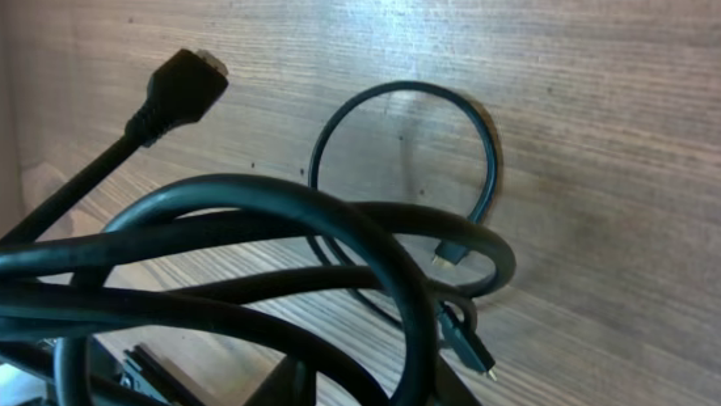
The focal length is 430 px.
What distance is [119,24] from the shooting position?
452 mm

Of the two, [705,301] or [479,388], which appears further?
[479,388]

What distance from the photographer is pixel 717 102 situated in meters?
0.173

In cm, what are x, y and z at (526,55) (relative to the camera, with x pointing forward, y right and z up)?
(21.5, 8.5, 7.5)

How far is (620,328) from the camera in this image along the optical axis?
0.679 ft

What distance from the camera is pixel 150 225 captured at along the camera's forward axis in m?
0.078

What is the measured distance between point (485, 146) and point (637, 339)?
12.3 centimetres

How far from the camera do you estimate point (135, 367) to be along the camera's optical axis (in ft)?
1.692

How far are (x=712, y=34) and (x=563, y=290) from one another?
0.131 meters

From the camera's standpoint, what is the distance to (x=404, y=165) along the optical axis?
0.268 metres

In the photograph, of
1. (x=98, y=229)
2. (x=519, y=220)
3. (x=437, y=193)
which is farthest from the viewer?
(x=98, y=229)

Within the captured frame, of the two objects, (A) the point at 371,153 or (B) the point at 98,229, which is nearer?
(A) the point at 371,153

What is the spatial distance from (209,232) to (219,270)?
356 millimetres

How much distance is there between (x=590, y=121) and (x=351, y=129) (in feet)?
0.477

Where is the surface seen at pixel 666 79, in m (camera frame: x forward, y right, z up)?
(0.182, 0.133, 0.054)

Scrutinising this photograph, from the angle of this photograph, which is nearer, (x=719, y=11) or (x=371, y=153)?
(x=719, y=11)

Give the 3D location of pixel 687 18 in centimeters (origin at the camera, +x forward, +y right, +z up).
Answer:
(17.5, 13.7, 7.7)

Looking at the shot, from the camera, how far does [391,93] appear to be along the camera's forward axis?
26.6cm

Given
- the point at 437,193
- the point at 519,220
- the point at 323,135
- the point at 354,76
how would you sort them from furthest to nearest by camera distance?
the point at 323,135 → the point at 354,76 → the point at 437,193 → the point at 519,220

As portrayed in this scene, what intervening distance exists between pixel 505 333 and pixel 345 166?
0.148 meters

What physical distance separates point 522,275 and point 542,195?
0.046 metres

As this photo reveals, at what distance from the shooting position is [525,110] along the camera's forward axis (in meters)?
0.219

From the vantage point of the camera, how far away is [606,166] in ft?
0.659
